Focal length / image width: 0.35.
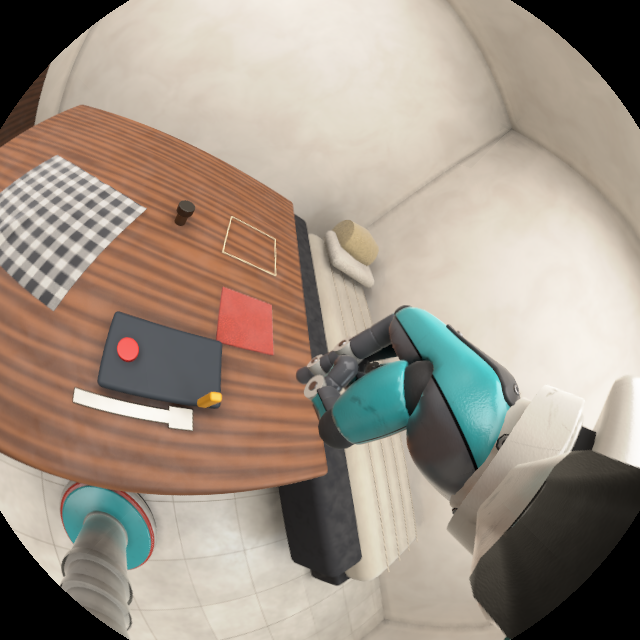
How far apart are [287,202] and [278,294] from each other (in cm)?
41.7

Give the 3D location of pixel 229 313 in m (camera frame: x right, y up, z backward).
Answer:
(-0.139, 0.010, -0.326)

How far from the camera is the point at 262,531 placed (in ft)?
2.40

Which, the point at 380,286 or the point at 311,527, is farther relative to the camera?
the point at 380,286

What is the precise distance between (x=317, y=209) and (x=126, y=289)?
1902 millimetres

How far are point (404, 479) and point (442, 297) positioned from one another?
3.932 feet

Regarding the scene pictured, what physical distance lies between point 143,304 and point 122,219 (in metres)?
0.17

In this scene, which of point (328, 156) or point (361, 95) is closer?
point (361, 95)

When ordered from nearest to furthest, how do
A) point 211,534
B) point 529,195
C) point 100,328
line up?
point 100,328 < point 211,534 < point 529,195

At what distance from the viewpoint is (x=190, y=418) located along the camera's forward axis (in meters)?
0.21

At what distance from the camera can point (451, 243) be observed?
54.94 inches

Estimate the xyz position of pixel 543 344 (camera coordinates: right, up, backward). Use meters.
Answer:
(1.248, -0.137, -0.803)

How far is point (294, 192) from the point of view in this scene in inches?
65.53

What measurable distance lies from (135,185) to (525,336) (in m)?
1.69

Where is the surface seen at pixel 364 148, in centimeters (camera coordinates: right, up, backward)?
(34.6, 133.5, -136.8)

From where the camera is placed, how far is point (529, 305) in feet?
2.99

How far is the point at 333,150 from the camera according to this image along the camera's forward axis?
54.00 inches

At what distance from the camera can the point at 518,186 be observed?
100.2 cm

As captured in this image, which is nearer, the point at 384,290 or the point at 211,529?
the point at 211,529

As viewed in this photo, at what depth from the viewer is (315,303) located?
1.14 metres

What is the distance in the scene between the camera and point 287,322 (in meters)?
0.42

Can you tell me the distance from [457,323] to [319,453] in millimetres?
1294

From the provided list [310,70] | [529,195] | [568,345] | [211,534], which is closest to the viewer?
[211,534]
